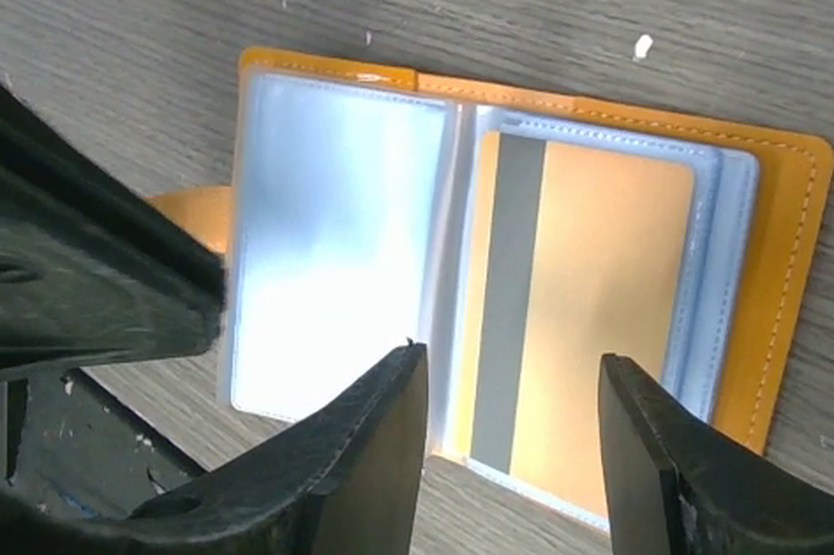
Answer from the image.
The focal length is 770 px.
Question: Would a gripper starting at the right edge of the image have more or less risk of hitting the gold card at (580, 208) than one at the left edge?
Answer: More

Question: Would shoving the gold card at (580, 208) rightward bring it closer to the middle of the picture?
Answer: No

